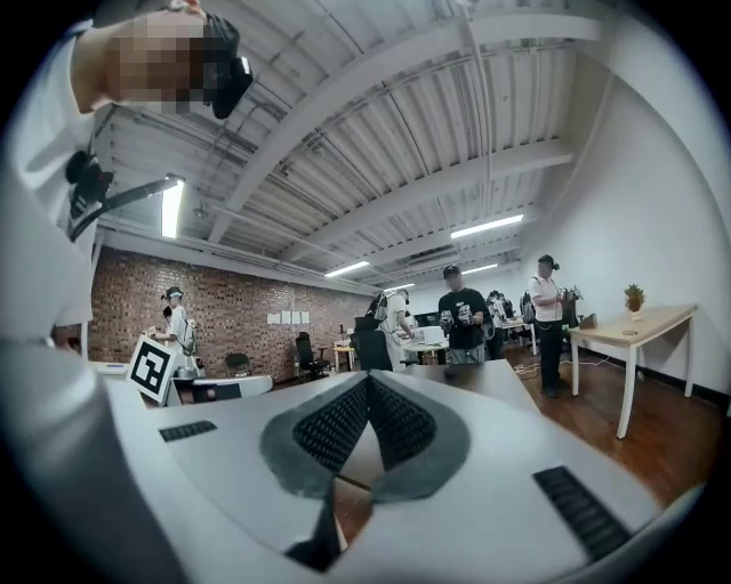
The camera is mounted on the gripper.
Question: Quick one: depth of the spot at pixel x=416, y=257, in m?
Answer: About 4.690m.

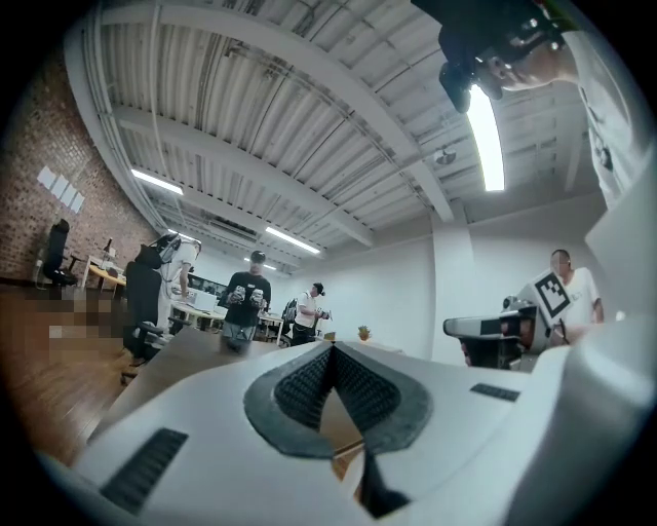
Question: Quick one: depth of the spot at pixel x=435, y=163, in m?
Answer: About 1.504m.

